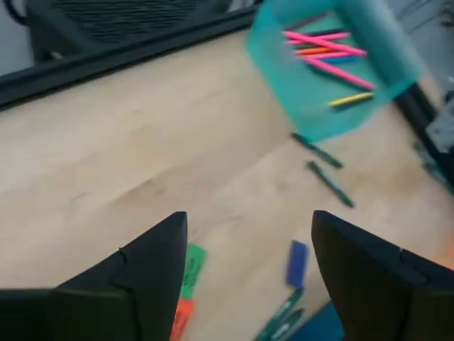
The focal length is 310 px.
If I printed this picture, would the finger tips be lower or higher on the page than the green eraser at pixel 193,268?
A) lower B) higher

B) higher

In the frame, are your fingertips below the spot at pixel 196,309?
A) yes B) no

B) no

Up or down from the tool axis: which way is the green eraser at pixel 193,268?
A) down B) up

A) down

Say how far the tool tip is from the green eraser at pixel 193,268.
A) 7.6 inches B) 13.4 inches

A) 7.6 inches

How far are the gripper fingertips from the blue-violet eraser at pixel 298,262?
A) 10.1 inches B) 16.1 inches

A) 10.1 inches

